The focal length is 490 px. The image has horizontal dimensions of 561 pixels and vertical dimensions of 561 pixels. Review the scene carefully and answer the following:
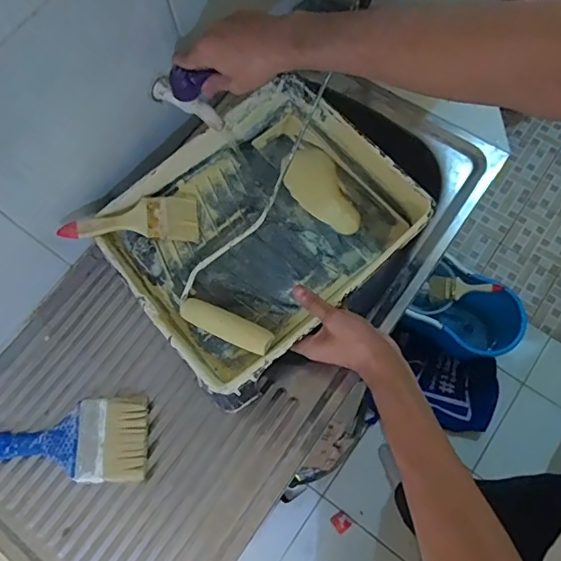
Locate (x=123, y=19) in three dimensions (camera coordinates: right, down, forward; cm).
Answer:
(-16.7, -27.7, 51.9)

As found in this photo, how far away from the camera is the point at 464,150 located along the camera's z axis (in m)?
0.696

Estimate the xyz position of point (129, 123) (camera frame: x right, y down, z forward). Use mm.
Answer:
(-192, -200, 620)

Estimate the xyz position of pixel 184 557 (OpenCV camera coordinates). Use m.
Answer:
(-0.109, 0.317, 0.557)

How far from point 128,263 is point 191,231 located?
0.089 metres

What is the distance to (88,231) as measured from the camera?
59.2 centimetres

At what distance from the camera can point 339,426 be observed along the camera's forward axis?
3.650ft

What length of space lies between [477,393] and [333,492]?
1.627 ft

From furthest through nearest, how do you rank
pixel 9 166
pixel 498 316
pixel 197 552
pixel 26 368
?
pixel 498 316 > pixel 26 368 > pixel 197 552 > pixel 9 166

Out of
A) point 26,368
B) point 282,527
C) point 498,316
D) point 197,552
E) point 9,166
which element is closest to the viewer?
point 9,166

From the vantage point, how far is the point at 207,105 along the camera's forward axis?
1.953 ft

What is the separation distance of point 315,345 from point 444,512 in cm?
20.8

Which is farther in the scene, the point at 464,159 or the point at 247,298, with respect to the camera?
the point at 464,159

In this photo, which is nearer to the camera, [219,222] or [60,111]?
[60,111]

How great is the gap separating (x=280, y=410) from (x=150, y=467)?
0.169 metres

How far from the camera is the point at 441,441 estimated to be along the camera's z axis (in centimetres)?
44.7

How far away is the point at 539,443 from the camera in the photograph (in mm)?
1337

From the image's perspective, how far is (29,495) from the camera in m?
0.589

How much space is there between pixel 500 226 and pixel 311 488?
102.8 centimetres

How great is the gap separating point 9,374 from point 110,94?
385 millimetres

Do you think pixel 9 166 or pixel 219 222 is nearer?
pixel 9 166

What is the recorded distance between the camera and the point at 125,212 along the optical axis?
61.0 cm

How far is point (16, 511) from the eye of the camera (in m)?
0.582
